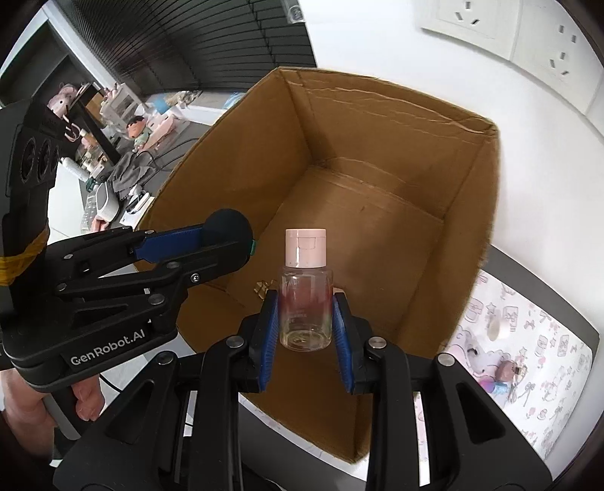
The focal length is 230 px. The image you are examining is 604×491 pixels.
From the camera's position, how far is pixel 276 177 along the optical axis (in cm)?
36.5

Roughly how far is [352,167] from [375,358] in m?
0.356

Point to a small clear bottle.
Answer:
(306,302)

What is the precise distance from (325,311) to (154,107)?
96.3 centimetres

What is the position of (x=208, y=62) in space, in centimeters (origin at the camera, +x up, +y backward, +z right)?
(40.9, -39.3, -21.3)

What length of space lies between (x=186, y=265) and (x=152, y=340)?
0.158 ft

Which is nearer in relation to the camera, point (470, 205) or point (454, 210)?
point (470, 205)

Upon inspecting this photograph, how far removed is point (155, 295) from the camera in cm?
7.5

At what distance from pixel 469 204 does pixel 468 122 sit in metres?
0.085

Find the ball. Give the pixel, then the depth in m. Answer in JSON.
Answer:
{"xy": [227, 228], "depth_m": 0.146}

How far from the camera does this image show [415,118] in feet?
0.701

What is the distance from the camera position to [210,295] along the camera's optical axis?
29.9 centimetres

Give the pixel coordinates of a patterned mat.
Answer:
(547, 378)

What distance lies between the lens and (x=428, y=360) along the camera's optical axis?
0.217 feet

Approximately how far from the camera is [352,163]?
0.374 meters

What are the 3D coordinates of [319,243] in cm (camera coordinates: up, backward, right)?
(-0.2, -11.2, 0.9)

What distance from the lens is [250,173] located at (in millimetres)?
315

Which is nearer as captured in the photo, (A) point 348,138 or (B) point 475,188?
(B) point 475,188

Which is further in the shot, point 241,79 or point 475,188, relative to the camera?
point 241,79

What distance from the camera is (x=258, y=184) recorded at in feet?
1.114

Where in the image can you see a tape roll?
[498, 327]
